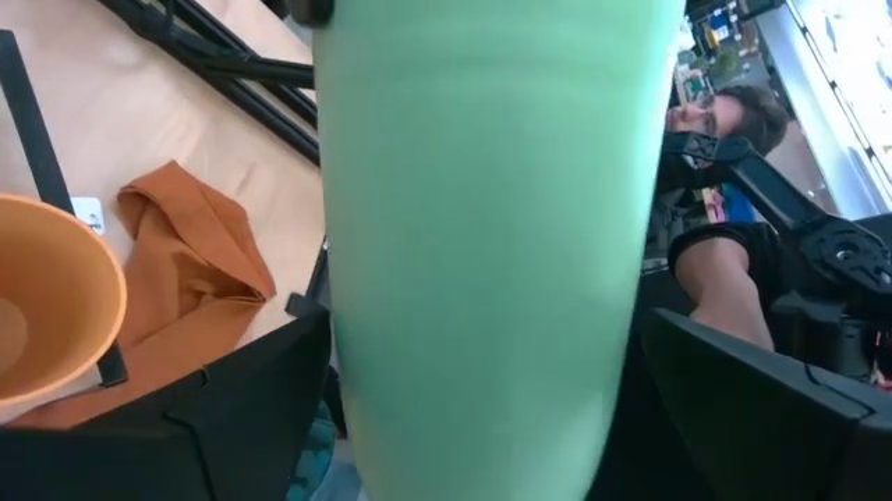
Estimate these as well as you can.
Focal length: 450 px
<question>How far is the tan cloth near [200, 280] in front of your fingers, counting only the gripper's forward direction?</question>
<answer>11.9 inches</answer>
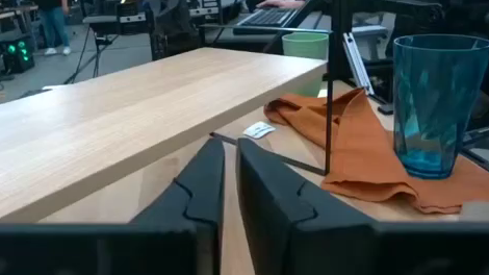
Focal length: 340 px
<question>How far is the tan cloth near [368, 177] in front of your fingers, counting only the gripper's forward direction?</question>
<answer>9.0 inches</answer>
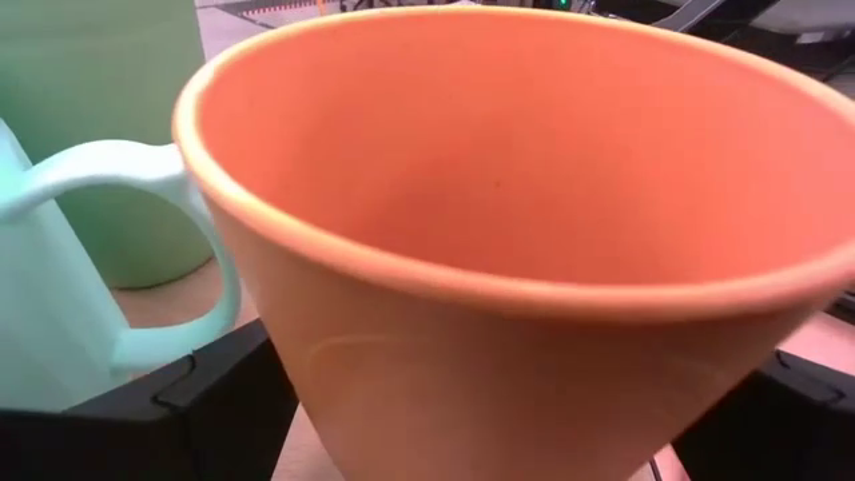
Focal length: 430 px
<question>How far is the green cup near [102, 58] in front of your fingers, counting only the gripper's forward direction?</question>
<answer>1.0 inches</answer>
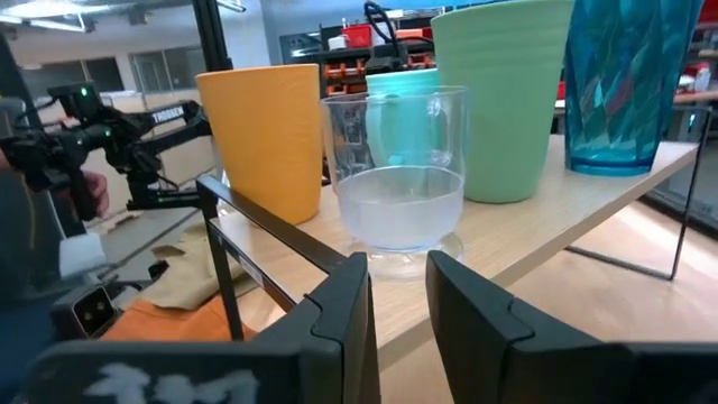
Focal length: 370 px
<question>How far is the light-blue mug near [402, 134] in front of your fingers, counting only the gripper's forward direction?</question>
<answer>2.9 inches</answer>
